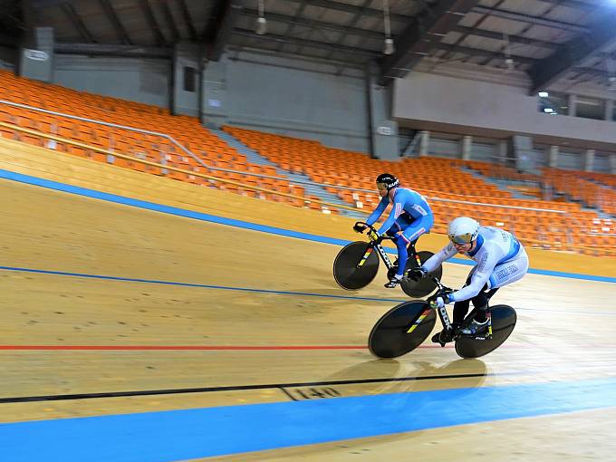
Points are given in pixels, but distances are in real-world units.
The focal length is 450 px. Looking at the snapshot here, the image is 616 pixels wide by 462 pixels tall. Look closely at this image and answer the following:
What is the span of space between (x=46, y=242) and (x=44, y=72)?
8.96m

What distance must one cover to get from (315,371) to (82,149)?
4673mm

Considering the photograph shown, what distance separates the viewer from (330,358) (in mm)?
2715

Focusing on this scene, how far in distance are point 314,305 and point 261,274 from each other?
28.1 inches

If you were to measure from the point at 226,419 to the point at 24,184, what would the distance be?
160 inches

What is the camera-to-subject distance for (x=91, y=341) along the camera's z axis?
7.33 ft

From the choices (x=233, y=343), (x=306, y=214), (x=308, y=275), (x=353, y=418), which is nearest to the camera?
(x=353, y=418)

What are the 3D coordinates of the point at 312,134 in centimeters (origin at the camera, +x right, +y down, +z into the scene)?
(11, -282, 1318)

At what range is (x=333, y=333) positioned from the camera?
315cm

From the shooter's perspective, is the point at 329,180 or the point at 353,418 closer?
the point at 353,418

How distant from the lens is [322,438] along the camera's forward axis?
182 cm

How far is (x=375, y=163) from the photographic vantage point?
41.4ft

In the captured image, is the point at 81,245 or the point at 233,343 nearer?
the point at 233,343

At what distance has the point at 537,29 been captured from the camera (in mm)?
12112

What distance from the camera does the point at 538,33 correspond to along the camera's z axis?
486 inches

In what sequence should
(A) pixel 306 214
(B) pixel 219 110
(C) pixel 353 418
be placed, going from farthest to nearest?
(B) pixel 219 110 → (A) pixel 306 214 → (C) pixel 353 418

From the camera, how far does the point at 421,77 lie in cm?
1360

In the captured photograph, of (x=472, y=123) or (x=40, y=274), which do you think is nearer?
(x=40, y=274)

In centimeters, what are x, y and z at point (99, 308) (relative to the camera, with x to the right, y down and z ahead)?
(-124, 46, 264)

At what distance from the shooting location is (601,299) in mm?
6413

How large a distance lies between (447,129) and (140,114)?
9217 mm

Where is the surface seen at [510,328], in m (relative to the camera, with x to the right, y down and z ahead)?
(1.40, 0.68, 3.21)

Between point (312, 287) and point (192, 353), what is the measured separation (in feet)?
6.08
